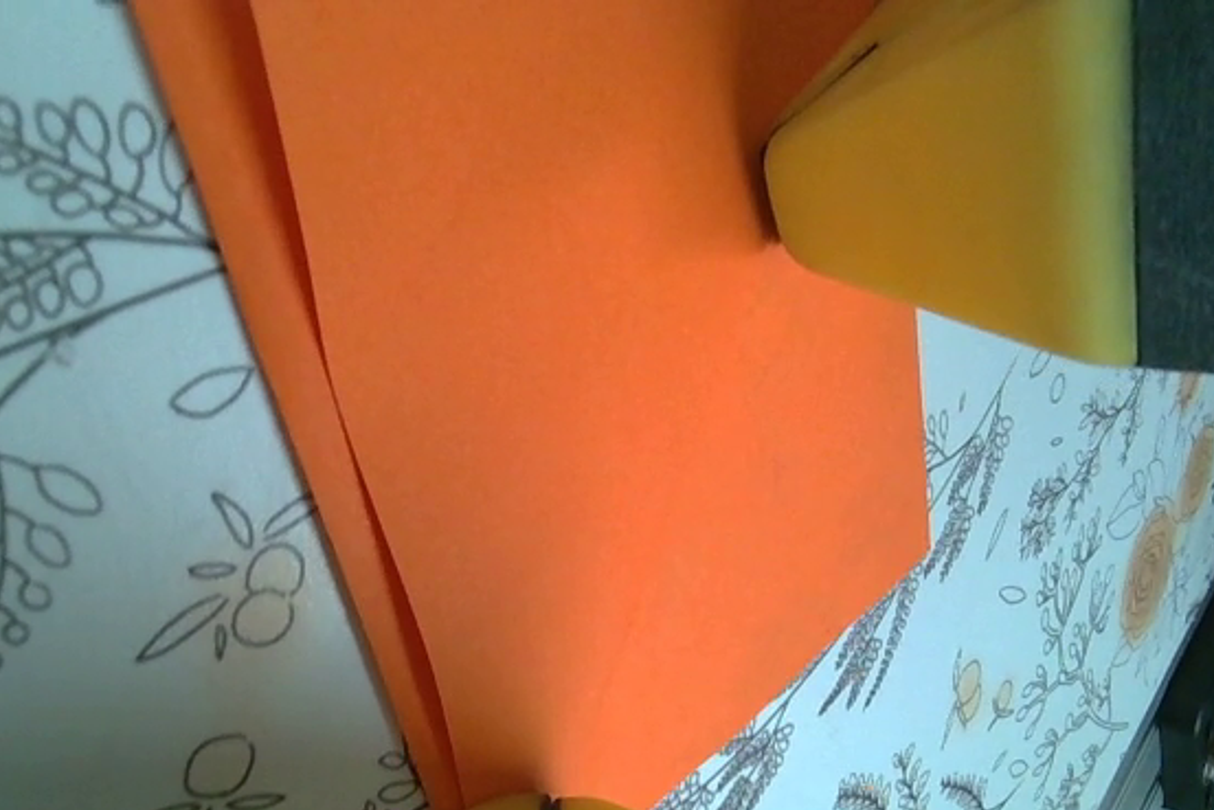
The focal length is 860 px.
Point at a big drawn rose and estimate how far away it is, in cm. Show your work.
Position in the image: (1149, 569)
Opposite edges: (1131, 641), (1163, 511)
Apparent size = √((1163 − 1131)² + (641 − 511)²) = 134 px
Real size ≈ 3.7 cm
Depth = focal length × real size / apparent size = 860 × 3.7 / 134 = 23.7 cm
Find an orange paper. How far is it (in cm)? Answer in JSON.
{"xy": [626, 440], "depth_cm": 9.3}
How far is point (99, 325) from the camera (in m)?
0.059
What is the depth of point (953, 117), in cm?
7.5
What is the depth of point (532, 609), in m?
0.088
